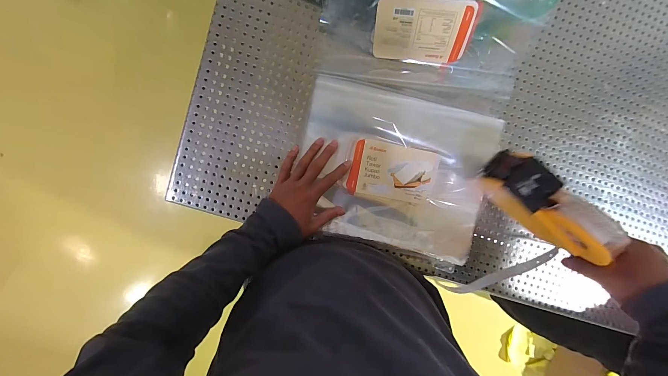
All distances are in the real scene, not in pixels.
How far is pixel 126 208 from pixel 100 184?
9.50 inches

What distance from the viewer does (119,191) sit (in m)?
2.102

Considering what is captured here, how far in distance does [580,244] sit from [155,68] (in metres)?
2.297

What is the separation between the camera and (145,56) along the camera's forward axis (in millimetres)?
1813

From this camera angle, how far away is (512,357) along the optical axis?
1493 mm

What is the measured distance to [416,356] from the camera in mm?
246

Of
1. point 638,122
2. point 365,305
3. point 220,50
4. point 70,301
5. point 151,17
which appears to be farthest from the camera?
point 70,301

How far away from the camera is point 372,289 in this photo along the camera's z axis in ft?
1.039

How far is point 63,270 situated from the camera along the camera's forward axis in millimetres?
2022

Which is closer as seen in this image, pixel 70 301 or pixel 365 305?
pixel 365 305

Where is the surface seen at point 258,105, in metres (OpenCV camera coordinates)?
(-0.121, -0.132, 0.462)

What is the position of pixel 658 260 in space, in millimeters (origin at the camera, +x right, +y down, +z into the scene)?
(366, 82, 324)

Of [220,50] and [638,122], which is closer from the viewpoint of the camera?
[220,50]

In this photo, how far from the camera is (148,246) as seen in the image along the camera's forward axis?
2323mm

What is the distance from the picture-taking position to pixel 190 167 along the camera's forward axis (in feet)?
1.546

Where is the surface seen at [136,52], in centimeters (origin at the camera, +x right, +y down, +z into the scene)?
(-120.3, -82.5, 174.9)

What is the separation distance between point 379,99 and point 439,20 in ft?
0.426

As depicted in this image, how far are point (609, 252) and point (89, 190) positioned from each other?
2600 millimetres

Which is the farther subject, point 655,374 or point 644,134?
point 644,134

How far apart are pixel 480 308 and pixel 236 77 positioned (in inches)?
65.06

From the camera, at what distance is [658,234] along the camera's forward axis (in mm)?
533

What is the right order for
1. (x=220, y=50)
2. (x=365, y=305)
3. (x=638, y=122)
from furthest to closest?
(x=638, y=122), (x=220, y=50), (x=365, y=305)

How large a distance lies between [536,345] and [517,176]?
1.581 metres
